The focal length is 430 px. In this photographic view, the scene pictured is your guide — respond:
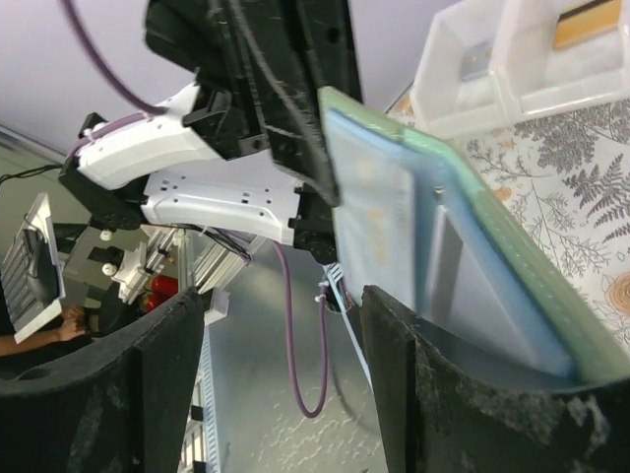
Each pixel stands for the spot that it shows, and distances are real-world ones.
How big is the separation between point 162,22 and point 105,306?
2008mm

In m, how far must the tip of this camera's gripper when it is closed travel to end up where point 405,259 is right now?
0.045

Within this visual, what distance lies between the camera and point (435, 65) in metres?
0.591

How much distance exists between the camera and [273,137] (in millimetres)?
237

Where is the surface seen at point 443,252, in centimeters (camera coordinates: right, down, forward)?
(3.6, 0.5, 12.5)

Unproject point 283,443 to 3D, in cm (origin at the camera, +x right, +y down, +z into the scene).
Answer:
(-4.7, 29.7, 60.2)

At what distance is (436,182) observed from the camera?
0.121m

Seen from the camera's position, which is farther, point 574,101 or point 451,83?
point 451,83

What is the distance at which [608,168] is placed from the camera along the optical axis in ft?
1.405

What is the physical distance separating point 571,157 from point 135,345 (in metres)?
0.494

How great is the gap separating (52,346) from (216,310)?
5.269 ft

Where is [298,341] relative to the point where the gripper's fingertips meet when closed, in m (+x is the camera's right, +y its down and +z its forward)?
(-0.015, 0.145, 0.518)

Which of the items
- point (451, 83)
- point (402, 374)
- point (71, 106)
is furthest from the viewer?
point (71, 106)

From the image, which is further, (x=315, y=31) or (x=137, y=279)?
(x=137, y=279)

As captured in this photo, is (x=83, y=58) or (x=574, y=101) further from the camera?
(x=83, y=58)

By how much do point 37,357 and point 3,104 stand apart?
5.591ft

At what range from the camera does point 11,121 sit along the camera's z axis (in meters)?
0.666

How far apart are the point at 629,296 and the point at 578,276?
4.3 cm

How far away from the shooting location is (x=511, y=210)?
1.597 ft

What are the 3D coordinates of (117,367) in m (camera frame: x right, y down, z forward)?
(-0.037, 0.024, 0.076)

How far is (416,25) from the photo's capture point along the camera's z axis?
0.745 m

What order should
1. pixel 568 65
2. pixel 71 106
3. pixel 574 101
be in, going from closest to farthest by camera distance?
pixel 574 101 < pixel 568 65 < pixel 71 106

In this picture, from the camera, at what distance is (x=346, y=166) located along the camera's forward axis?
174 mm

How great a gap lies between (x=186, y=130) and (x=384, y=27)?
1.651ft

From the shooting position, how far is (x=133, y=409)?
7.9 centimetres

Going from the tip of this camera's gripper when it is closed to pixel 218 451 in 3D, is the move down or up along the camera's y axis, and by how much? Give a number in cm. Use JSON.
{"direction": "down", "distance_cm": 34.8}

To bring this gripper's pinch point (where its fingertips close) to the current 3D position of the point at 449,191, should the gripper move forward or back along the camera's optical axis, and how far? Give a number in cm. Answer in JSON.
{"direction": "back", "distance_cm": 3.3}
